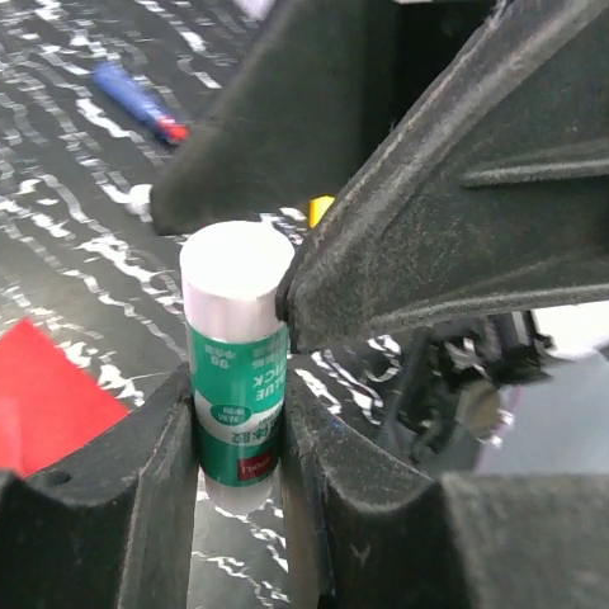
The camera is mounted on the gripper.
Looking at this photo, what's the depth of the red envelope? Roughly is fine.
Approximately 16 inches.
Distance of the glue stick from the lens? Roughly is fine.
Approximately 4 inches.
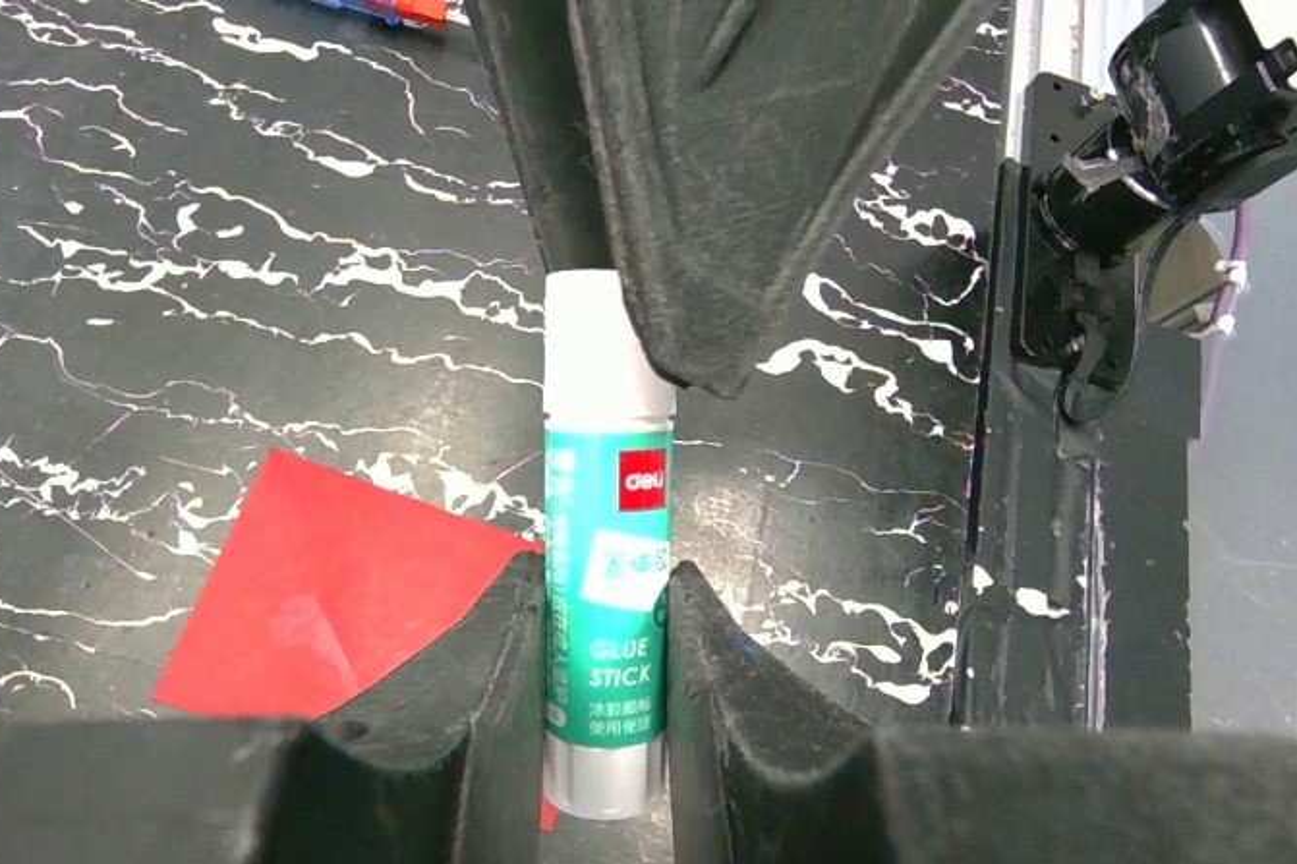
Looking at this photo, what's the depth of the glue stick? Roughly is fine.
Approximately 5 inches.
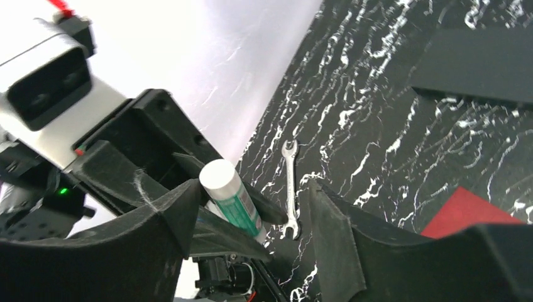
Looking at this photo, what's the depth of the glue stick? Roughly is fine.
Approximately 6 inches.
